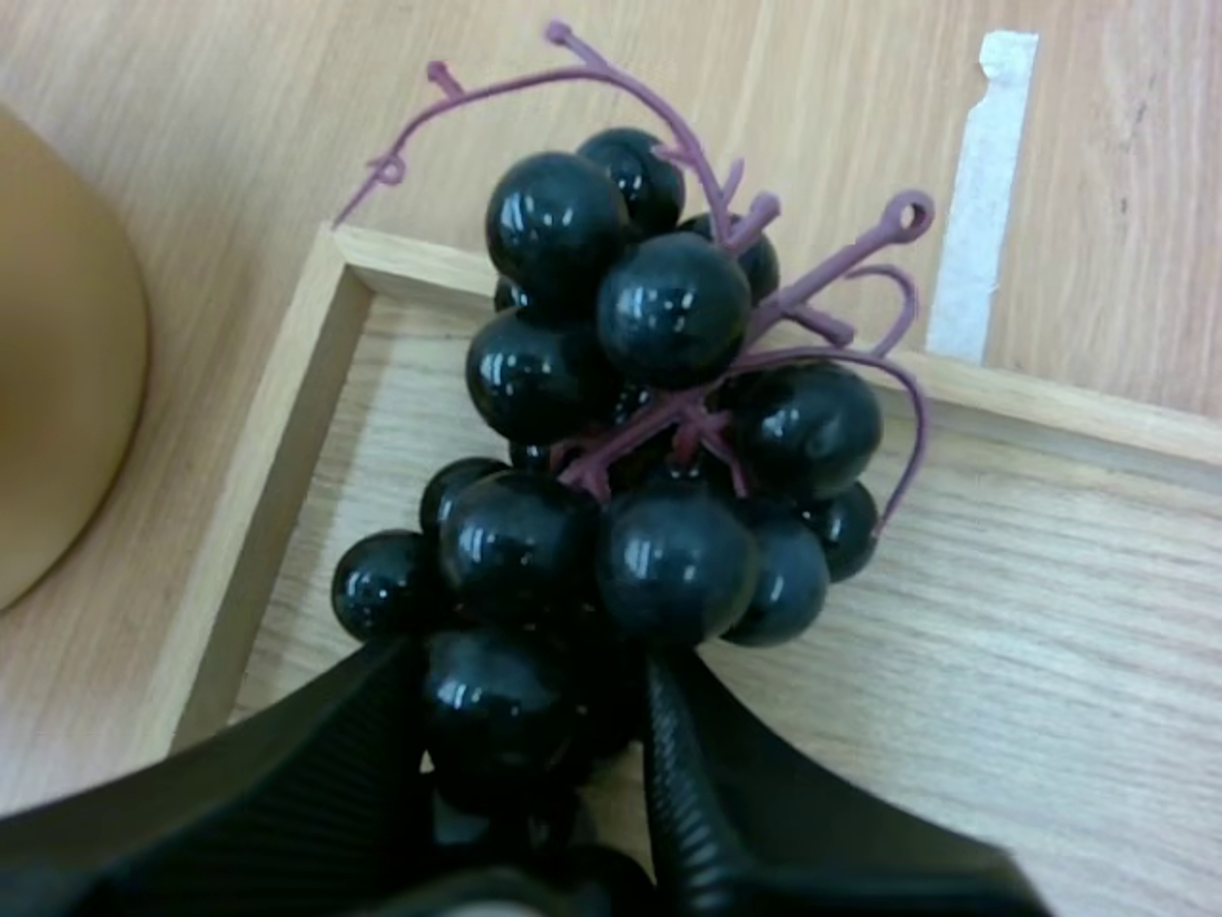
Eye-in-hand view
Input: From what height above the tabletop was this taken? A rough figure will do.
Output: 151 millimetres
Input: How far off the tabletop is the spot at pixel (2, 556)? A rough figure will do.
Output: 20 millimetres
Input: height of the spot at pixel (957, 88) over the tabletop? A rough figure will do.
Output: 0 millimetres
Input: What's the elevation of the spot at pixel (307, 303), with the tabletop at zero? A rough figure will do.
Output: 23 millimetres
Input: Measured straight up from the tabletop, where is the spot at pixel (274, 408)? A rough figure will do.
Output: 23 millimetres
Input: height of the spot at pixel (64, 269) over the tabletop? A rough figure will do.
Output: 32 millimetres
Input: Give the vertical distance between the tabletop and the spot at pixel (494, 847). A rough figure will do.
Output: 38 millimetres
